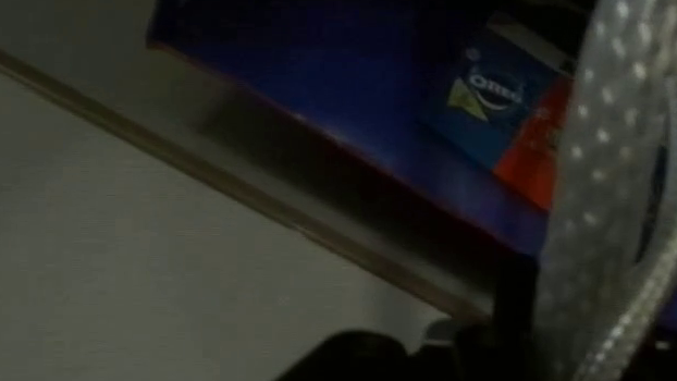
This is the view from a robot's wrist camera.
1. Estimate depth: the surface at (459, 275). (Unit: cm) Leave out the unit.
24.1
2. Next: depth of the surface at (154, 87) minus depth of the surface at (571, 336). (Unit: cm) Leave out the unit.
12.4
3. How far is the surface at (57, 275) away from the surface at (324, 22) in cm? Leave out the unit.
9.9
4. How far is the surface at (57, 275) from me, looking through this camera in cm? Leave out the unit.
19.3
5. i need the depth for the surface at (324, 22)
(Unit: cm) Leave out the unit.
23.0
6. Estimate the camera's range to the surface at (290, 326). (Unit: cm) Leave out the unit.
20.7
